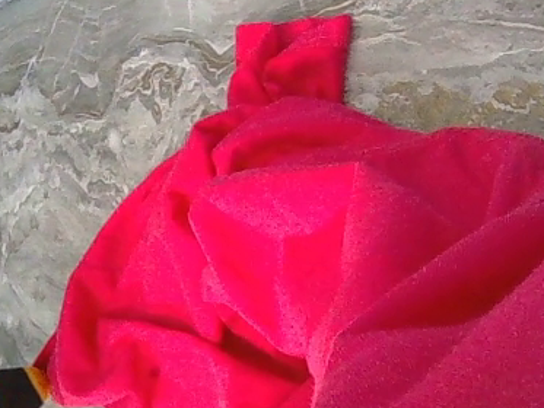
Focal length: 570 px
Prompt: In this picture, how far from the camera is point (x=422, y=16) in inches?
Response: 13.5 in.

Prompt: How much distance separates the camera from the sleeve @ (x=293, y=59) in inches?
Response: 14.9 in.

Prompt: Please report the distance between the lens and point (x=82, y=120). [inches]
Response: 21.3 in.

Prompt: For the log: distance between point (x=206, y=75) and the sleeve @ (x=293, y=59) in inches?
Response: 3.7 in.

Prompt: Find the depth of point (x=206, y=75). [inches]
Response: 17.6 in.

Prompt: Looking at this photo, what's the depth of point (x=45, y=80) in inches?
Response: 22.8 in.

